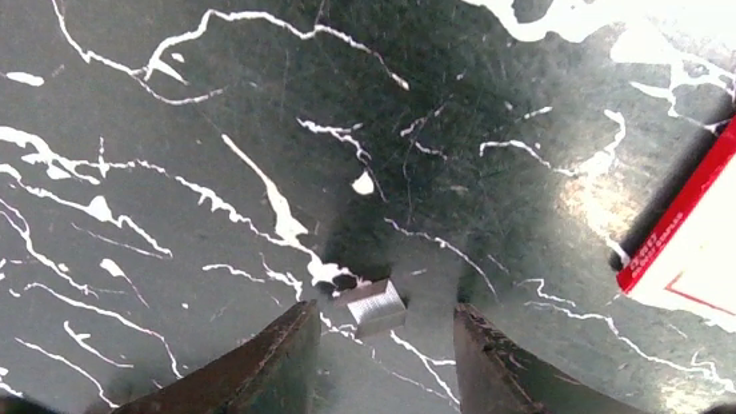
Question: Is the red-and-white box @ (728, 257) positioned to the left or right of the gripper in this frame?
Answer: right

